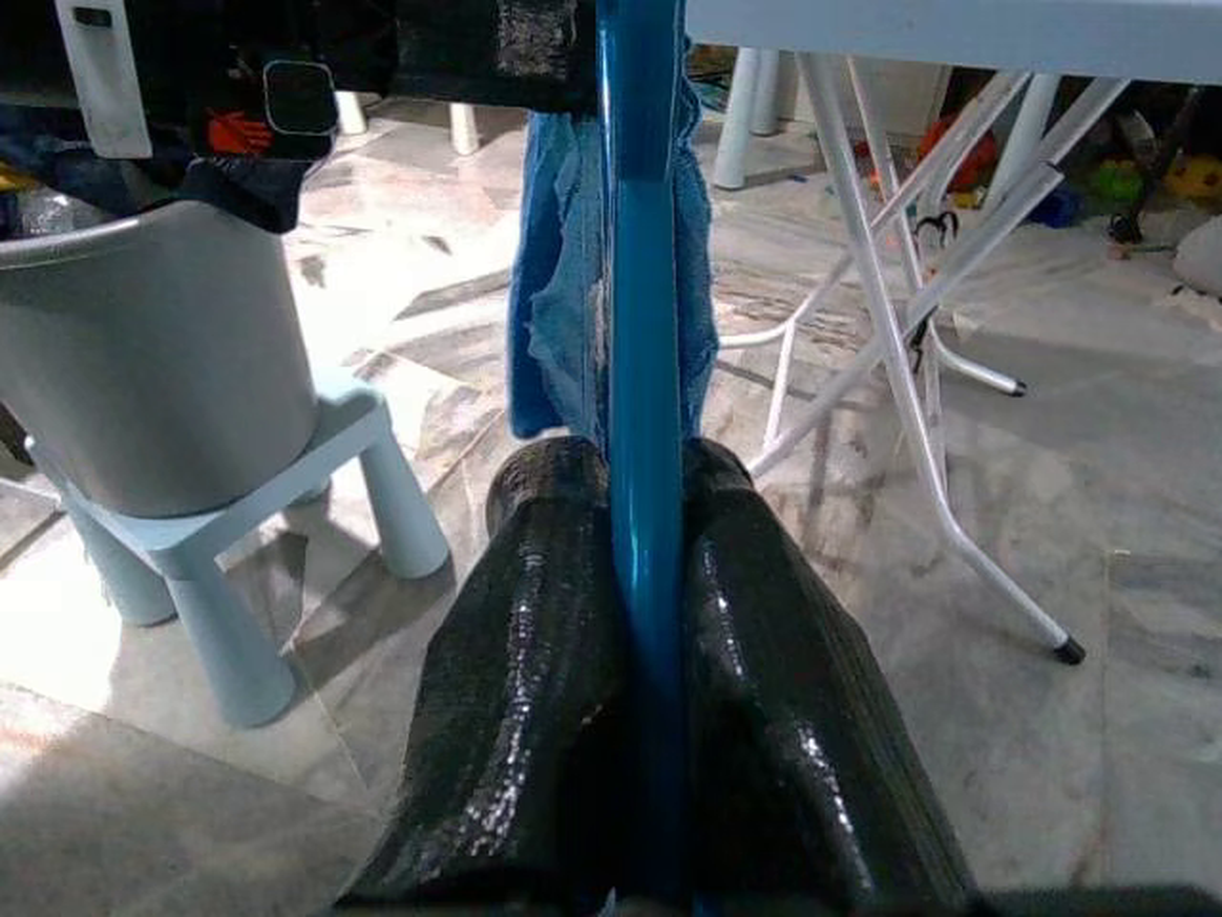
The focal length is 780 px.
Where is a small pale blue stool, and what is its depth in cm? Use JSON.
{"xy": [159, 568], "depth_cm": 76.1}
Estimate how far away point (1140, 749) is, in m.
0.860
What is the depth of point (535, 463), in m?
0.080
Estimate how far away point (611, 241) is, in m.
0.080
